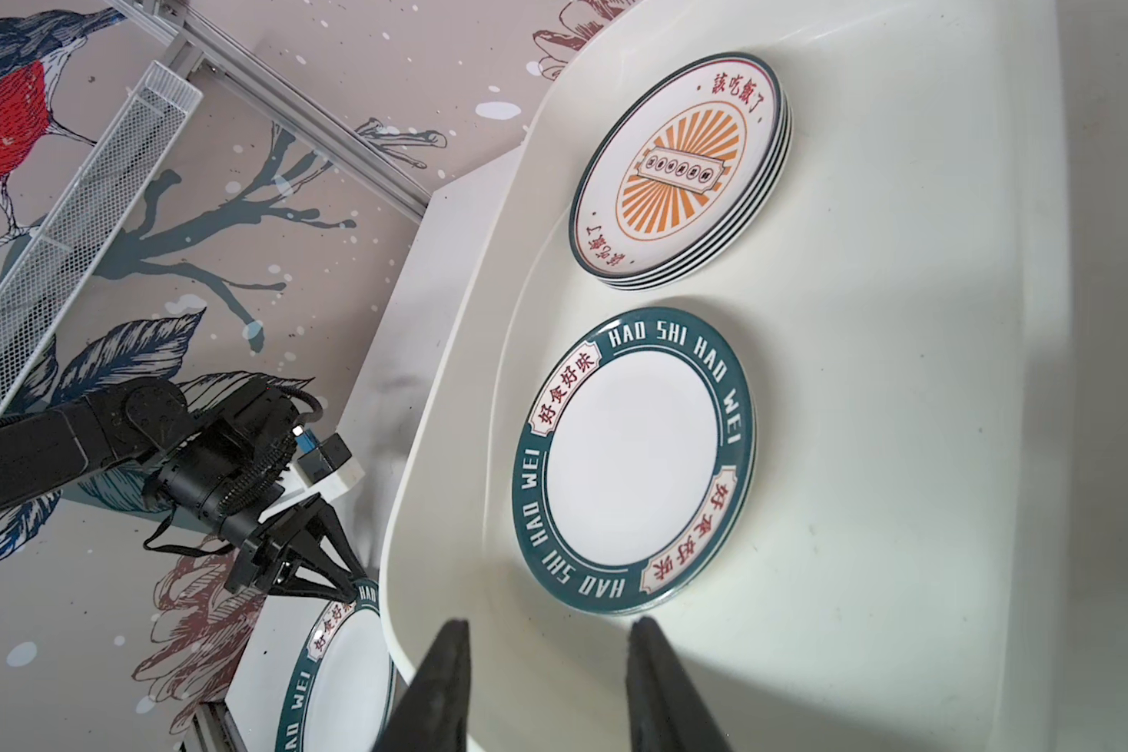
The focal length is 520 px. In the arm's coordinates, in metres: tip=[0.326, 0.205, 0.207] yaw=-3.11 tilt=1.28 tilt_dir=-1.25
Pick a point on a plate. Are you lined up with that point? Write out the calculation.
Plate: at (635, 458)
Going straight down, the gripper lands at: (878, 724)
Error right in the picture ≈ -0.091 m
Error up in the picture ≈ 0.140 m
Picture right, in the arm's axes = (cos(yaw), sin(yaw)) = (cos(-3.11), sin(-3.11)) = (-1.000, -0.032)
Picture up, in the arm's axes = (-sin(yaw), cos(yaw)) = (0.032, -1.000)
Move = error right * picture right + error up * picture up = -0.091 * (-1.000, -0.032) + 0.140 * (0.032, -1.000) = (0.095, -0.137) m
New position = tip + move = (0.326, 0.205) + (0.095, -0.137) = (0.421, 0.068) m
Distance to move = sqrt(0.095^2 + (-0.137)^2) = 0.167 m
Lined up (within 0.02 m)? 0.167 >= 0.02, so no
